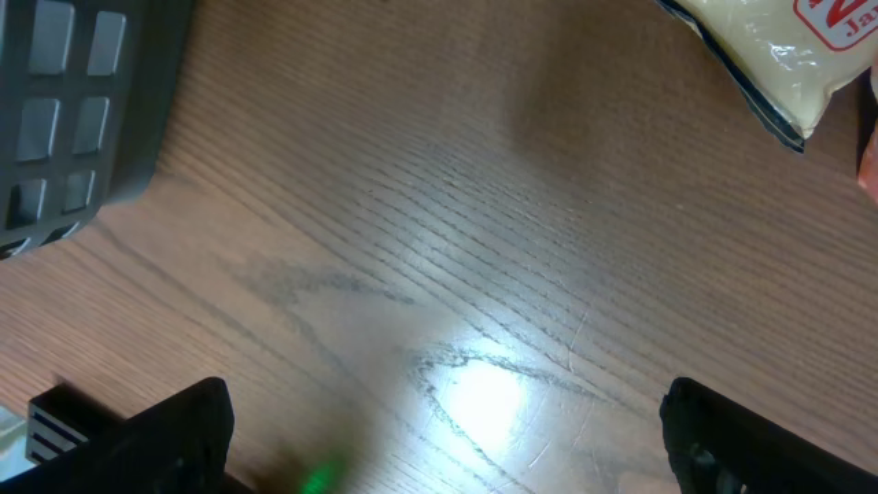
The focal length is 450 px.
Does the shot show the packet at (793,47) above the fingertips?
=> Yes.
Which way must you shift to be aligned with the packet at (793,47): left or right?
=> From what I can see, right.
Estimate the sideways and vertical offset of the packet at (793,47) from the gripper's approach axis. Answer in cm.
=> Move the gripper 11 cm right and 7 cm up.
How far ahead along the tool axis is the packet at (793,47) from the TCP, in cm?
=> It's 7 cm.
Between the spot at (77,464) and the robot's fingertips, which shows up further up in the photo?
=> The robot's fingertips are further up in the photo.
